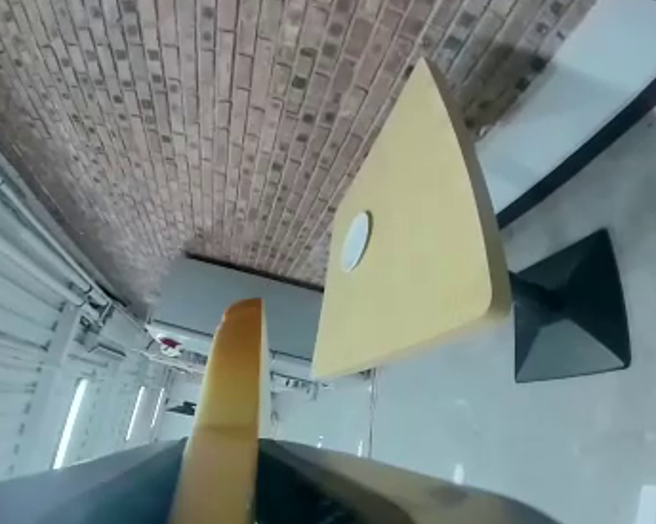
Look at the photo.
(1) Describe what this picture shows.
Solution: A tilted view of a room shows a light wooden table with a round white object on it, a brick wall, a shiny pale floor, and an orange-yellow gripper finger in the foreground.
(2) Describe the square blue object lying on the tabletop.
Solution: The object on the tabletop is round and white, not square and blue.
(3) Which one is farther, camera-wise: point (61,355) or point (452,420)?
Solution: point (61,355)
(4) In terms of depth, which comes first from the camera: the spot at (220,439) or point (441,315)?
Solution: spot at (220,439)
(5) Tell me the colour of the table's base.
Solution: The table's base is black.
